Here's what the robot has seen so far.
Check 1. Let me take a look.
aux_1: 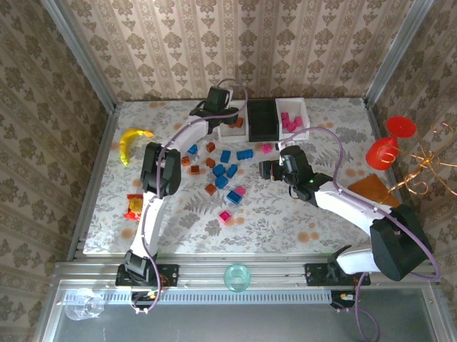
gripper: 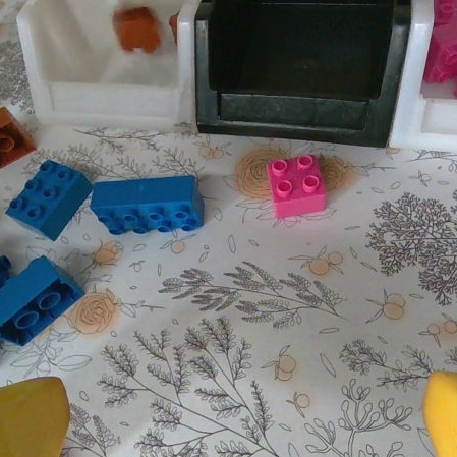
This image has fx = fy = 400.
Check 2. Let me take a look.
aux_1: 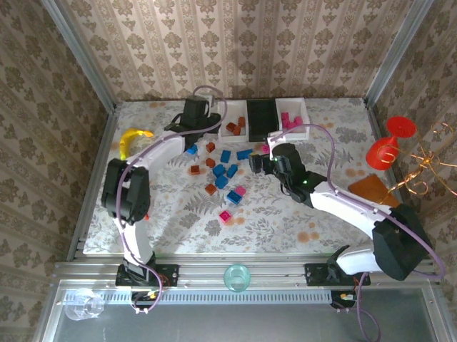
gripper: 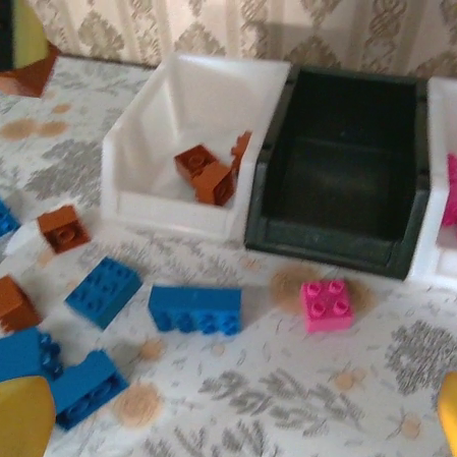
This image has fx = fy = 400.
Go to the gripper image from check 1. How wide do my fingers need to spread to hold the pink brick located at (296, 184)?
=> ~0.03 m
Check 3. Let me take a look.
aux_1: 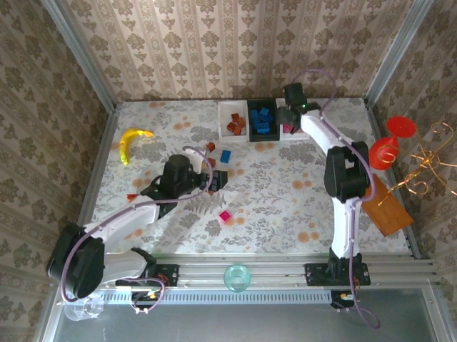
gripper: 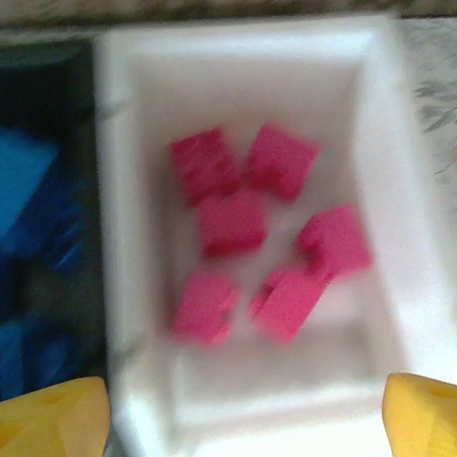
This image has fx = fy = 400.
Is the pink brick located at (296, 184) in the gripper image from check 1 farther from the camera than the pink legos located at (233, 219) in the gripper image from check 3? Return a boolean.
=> true
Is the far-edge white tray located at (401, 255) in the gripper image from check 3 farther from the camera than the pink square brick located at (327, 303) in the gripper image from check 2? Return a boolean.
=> false
